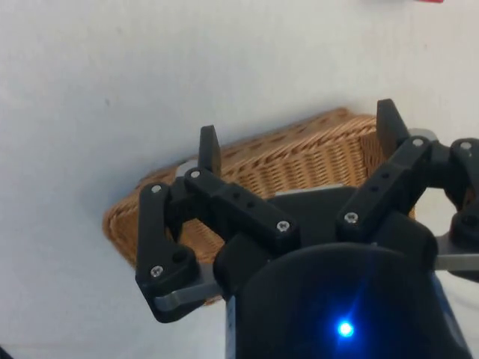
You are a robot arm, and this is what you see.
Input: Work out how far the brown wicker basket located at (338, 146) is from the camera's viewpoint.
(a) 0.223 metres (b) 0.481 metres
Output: b
